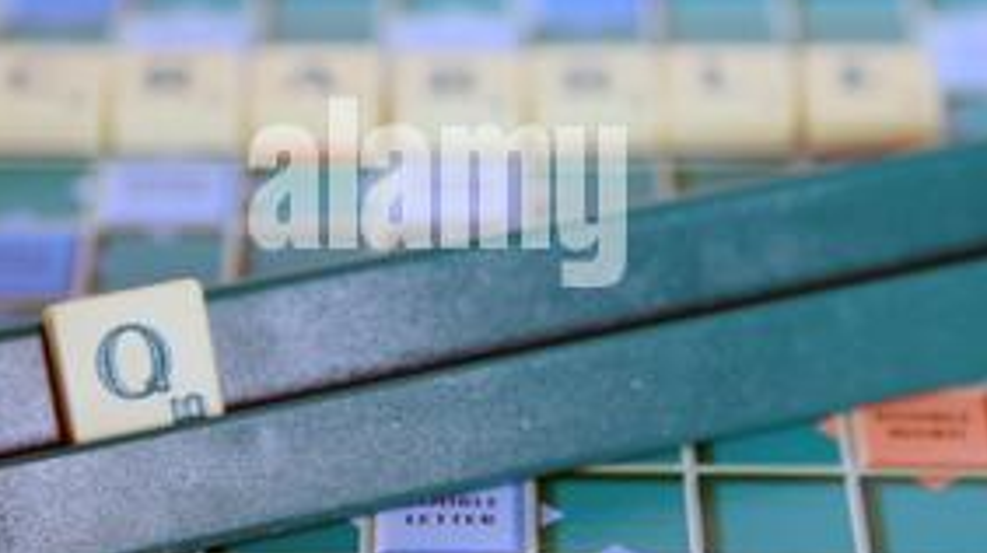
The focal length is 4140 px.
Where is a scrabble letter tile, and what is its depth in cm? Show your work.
Pixel: (134, 362)
Edges: (57, 379), (211, 341)
Size in the image = √((211 − 57)² + (379 − 341)²) = 159 px
Physical size ≈ 1.8 cm
Depth = focal length × physical size / size in the image = 4140 × 1.8 / 159 = 46.9 cm
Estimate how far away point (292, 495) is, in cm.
47.3
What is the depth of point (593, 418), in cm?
48.3
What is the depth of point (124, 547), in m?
0.468
